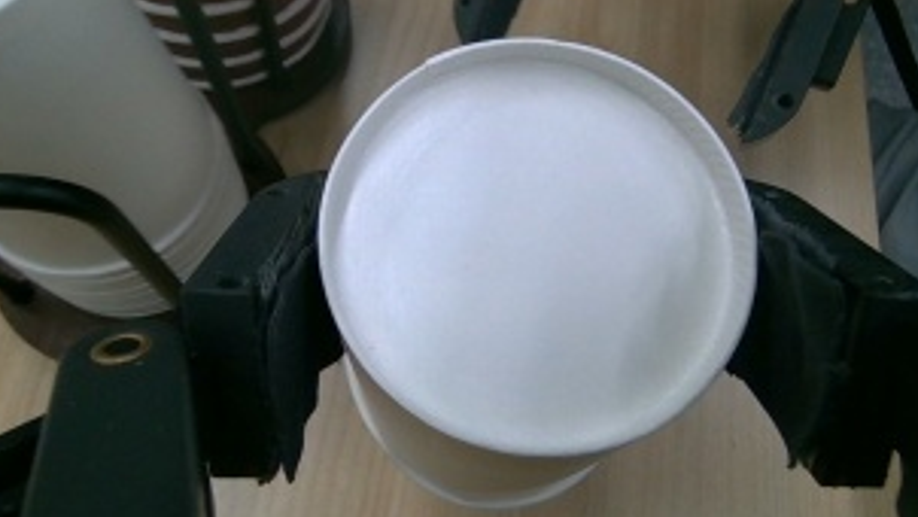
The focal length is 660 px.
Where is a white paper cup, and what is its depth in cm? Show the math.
Location: (539, 238)
Edges: (406, 77), (644, 433)
Size in pixels = √((644 − 406)² + (433 − 77)²) = 428 px
Physical size ≈ 5.3 cm
Depth = focal length × physical size / size in pixels = 660 × 5.3 / 428 = 8.2 cm
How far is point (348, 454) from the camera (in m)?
0.23
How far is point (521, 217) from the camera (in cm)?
8.4
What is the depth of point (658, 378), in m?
0.08
